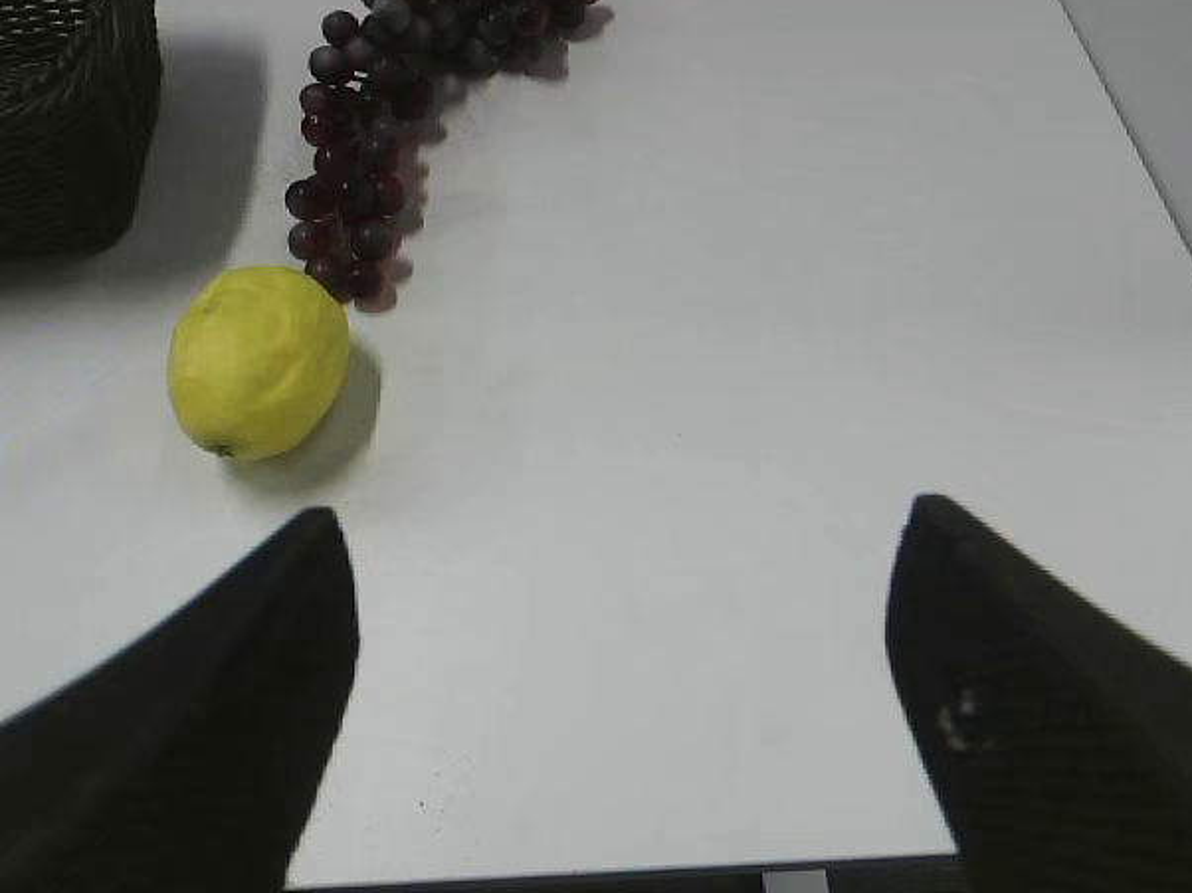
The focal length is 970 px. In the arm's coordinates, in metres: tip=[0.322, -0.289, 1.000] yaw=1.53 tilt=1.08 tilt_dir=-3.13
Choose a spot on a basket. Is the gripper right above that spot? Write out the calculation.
Basket: at (70, 121)
Spot straight below the gripper: below the picture
Error right in the picture ≈ -0.222 m
Error up in the picture ≈ 0.259 m
Picture right, in the arm's axes = (cos(yaw), sin(yaw)) = (cos(1.53), sin(1.53)) = (0.041, 0.999)
Picture up, in the arm's axes = (-sin(yaw), cos(yaw)) = (-0.999, 0.041)
Move = error right · picture right + error up · picture up = -0.222 · (0.041, 0.999) + 0.259 · (-0.999, 0.041) = (-0.268, -0.211) m
Target = tip + move = (0.322, -0.289) + (-0.268, -0.211) = (0.054, -0.500) m
Length of the move = √((-0.268)² + (-0.211)²) = 0.341 m
Lined up (within 0.02 m)? 0.341 ≥ 0.02, so no
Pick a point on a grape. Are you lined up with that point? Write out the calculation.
Grape: at (387, 109)
Spot straight below the gripper: below the picture
Error right in the picture ≈ -0.129 m
Error up in the picture ≈ 0.342 m
Picture right, in the arm's axes = (cos(yaw), sin(yaw)) = (cos(1.53), sin(1.53)) = (0.041, 0.999)
Picture up, in the arm's axes = (-sin(yaw), cos(yaw)) = (-0.999, 0.041)
Move = error right · picture right + error up · picture up = -0.129 · (0.041, 0.999) + 0.342 · (-0.999, 0.041) = (-0.347, -0.115) m
Target = tip + move = (0.322, -0.289) + (-0.347, -0.115) = (-0.025, -0.404) m
Length of the move = √((-0.347)² + (-0.115)²) = 0.366 m
Lined up (within 0.02 m)? 0.366 ≥ 0.02, so no
